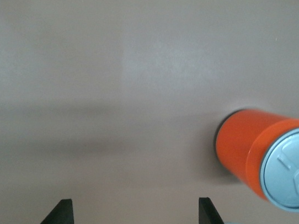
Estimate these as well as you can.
[request] What about the grey lid at column 265, row 159, within 17 centimetres of the jaw tips? (yes/no)
[reply] No.
